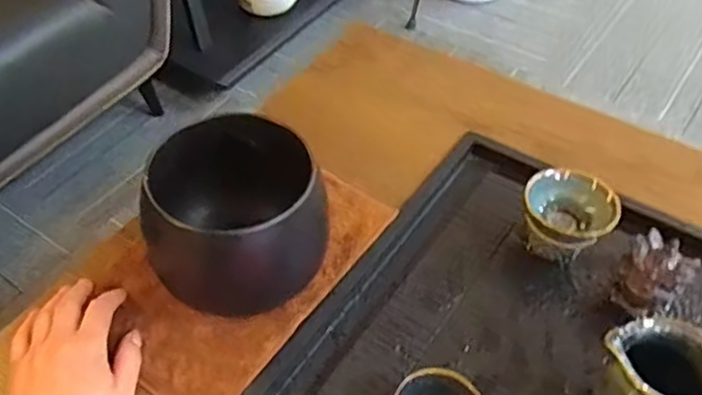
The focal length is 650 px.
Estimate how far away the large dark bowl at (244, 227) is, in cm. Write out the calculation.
Edge pixels: (234, 112), (234, 317)
Actual size ≈ 16.9 cm
Size in pixels = 317 - 112 = 205 px
Distance = focal length · actual size / size in pixels = 650 · 16.9 / 205 = 53.6 cm
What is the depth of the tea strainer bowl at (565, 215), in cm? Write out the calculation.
Edge pixels: (522, 214), (622, 214)
Actual size ≈ 8.6 cm
Size in pixels = 622 - 522 = 100 px
Distance = focal length · actual size / size in pixels = 650 · 8.6 / 100 = 55.9 cm
